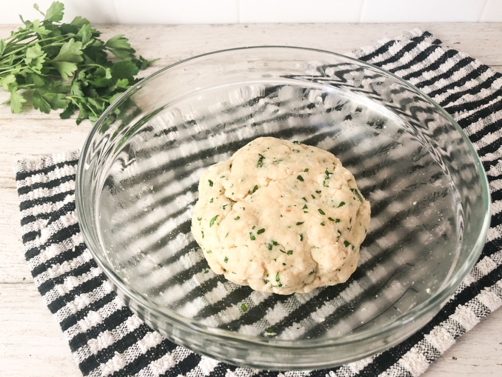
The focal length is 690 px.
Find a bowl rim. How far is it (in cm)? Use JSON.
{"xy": [270, 340], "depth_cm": 37.9}
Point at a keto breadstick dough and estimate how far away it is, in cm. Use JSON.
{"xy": [280, 217], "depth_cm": 44.6}
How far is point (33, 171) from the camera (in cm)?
53.0
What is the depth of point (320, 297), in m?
0.460
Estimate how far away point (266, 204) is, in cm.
45.3
